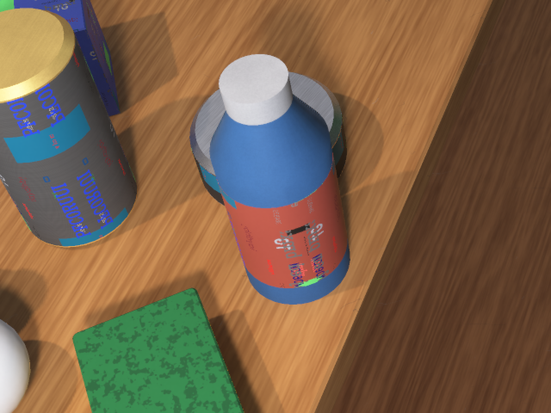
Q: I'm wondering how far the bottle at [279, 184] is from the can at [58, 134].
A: My estimate is 123 millimeters.
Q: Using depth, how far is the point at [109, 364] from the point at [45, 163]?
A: 107 millimeters or so.
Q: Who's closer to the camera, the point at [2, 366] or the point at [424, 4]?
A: The point at [2, 366] is in front.
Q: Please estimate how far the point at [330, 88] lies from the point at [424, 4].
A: roughly 91 millimeters
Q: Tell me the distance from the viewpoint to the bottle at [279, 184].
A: Estimated at 434 millimeters.
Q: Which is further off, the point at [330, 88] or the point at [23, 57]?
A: The point at [330, 88] is more distant.
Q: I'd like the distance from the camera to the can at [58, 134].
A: Maybe 486 millimeters.
